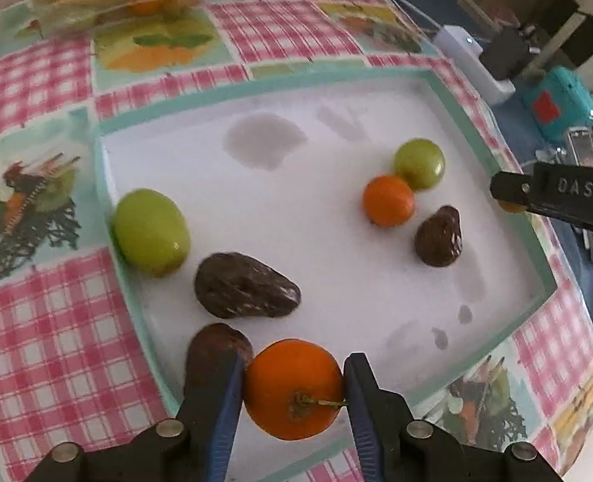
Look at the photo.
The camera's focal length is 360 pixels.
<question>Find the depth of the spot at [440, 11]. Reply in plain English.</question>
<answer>The spot at [440, 11] appears at a camera distance of 446 millimetres.</answer>
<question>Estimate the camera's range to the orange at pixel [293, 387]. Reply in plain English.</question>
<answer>The picture puts the orange at pixel [293, 387] at a depth of 103 millimetres.</answer>
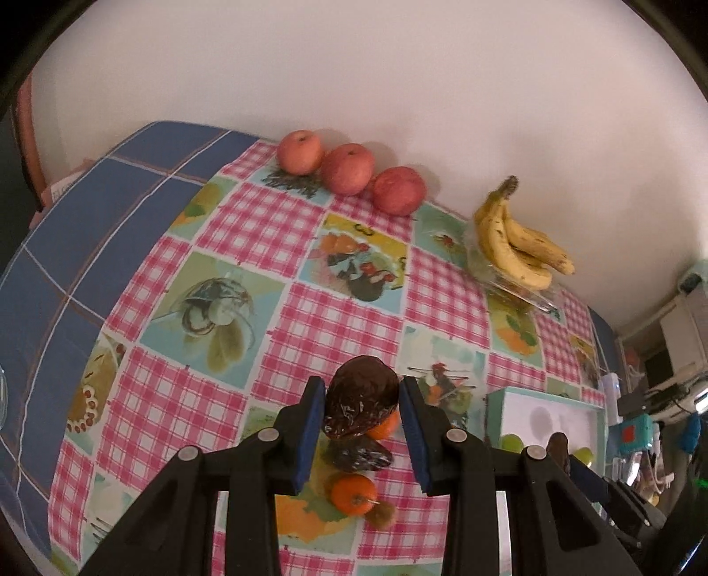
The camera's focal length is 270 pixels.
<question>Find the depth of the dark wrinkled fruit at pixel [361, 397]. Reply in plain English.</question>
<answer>The dark wrinkled fruit at pixel [361, 397] appears at a camera distance of 116 millimetres.</answer>
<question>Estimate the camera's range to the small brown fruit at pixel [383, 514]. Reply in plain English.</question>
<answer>The picture puts the small brown fruit at pixel [383, 514] at a depth of 177 millimetres.</answer>
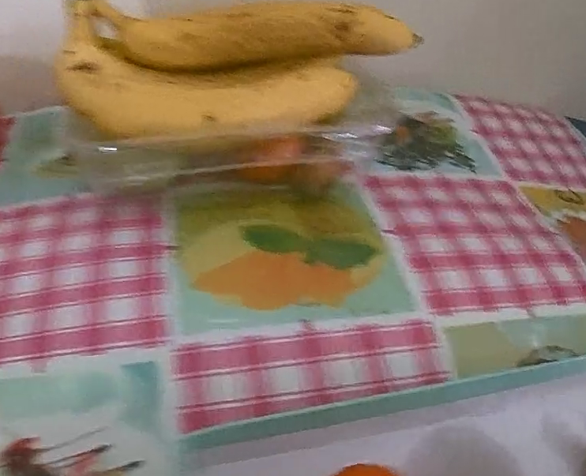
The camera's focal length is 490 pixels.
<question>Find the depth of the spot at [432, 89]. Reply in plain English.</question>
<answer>The spot at [432, 89] appears at a camera distance of 430 millimetres.</answer>
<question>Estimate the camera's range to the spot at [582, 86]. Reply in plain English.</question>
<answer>The picture puts the spot at [582, 86] at a depth of 440 millimetres.</answer>
